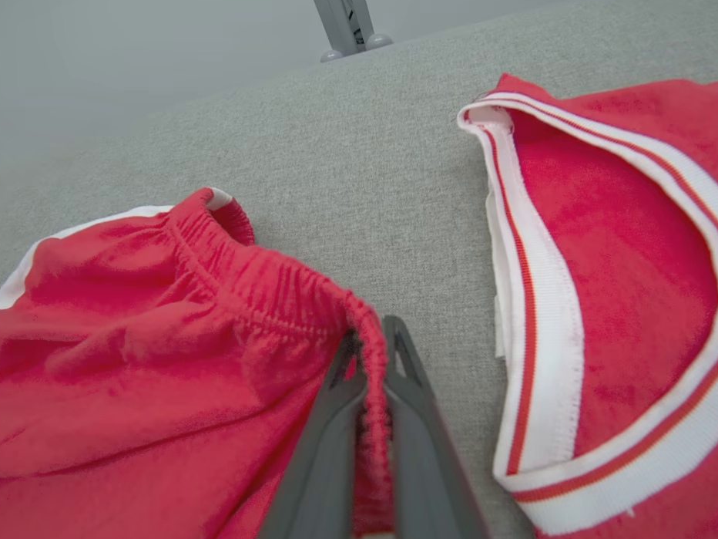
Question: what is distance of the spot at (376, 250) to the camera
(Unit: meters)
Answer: I'd say 0.175 m.

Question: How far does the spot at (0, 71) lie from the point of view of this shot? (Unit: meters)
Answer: 0.602 m or so.

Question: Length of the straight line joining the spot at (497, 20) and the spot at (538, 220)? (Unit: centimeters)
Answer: roughly 22.1 cm

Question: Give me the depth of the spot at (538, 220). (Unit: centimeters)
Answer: It's roughly 13.7 cm from the lens.

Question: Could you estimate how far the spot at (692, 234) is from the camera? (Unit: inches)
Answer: I'd say 4.4 in.

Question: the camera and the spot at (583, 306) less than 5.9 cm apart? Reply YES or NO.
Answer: NO

